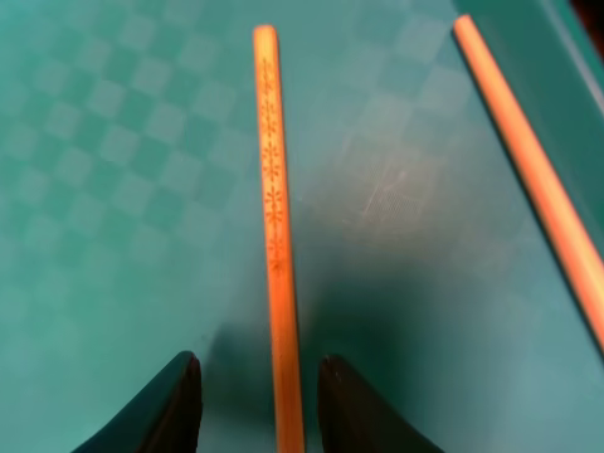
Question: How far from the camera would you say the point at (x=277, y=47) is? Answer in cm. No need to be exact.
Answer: Approximately 13 cm

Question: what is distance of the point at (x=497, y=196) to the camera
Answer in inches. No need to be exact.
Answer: Approximately 4 in

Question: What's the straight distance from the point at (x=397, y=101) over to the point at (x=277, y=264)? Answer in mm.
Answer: Approximately 58 mm

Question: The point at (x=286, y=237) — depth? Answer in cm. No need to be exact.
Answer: Approximately 12 cm

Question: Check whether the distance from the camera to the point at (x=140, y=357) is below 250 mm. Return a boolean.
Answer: True

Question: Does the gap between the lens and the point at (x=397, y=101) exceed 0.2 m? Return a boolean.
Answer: False

